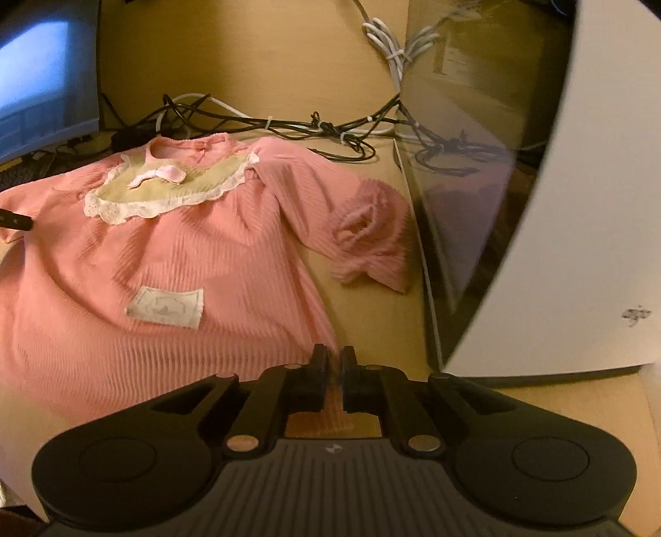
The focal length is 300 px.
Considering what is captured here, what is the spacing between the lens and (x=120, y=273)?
0.656 ft

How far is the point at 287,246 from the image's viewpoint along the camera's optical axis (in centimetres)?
22.4

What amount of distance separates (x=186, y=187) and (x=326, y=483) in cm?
30.4

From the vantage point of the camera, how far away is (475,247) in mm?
127

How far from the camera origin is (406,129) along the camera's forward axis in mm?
323

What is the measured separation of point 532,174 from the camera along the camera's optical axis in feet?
0.262

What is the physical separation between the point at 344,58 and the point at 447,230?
1.215 feet

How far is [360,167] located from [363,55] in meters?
0.198

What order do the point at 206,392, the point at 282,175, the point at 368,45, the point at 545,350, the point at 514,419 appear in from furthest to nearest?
the point at 368,45 > the point at 282,175 > the point at 545,350 > the point at 206,392 > the point at 514,419

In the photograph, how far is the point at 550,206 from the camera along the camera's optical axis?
8.1 cm

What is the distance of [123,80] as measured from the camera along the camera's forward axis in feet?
1.252

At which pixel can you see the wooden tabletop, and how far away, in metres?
(372, 313), 0.202 metres

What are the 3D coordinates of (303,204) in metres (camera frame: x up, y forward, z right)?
(0.063, 0.249, -0.026)

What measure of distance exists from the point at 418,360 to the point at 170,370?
0.144 m

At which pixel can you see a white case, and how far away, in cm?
(578, 247), 8.9 cm

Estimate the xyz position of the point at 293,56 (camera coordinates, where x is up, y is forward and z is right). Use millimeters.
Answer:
(339, 378, -61)

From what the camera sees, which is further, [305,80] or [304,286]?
[305,80]

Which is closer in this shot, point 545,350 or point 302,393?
point 302,393

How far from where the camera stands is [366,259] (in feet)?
0.680
